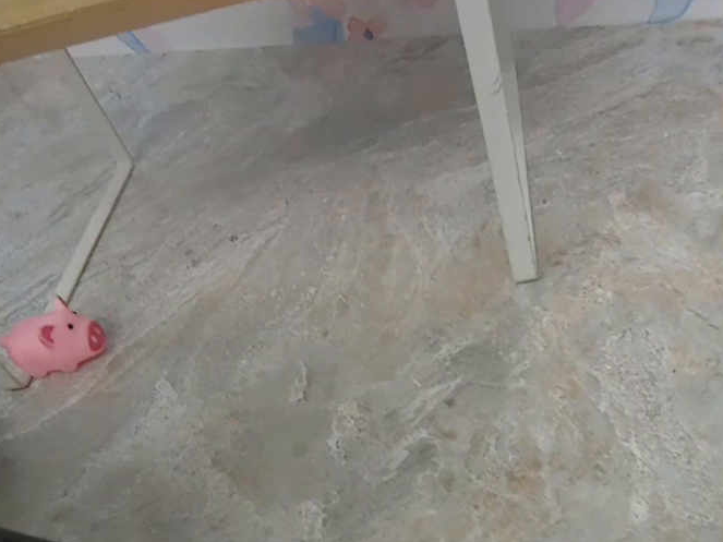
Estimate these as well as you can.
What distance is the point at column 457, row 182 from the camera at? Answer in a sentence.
The point at column 457, row 182 is at a depth of 17.6in.
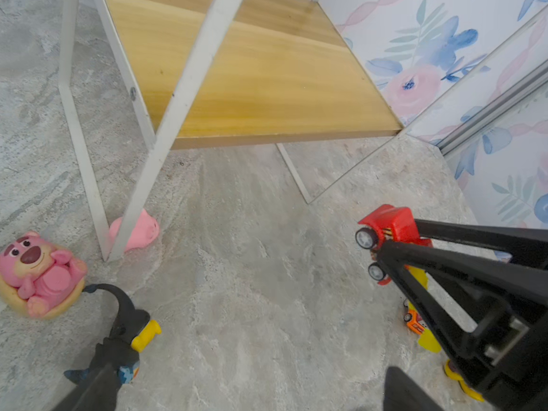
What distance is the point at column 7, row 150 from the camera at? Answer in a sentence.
The point at column 7, row 150 is at a depth of 10.9in.
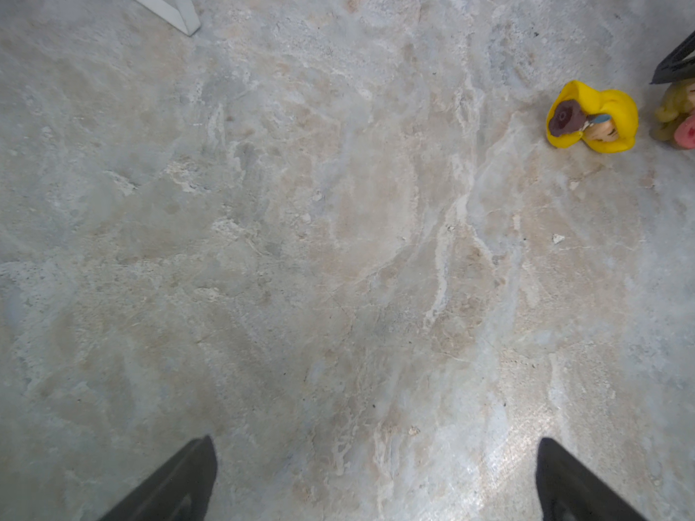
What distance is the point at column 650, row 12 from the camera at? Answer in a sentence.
The point at column 650, row 12 is at a depth of 10.7in.
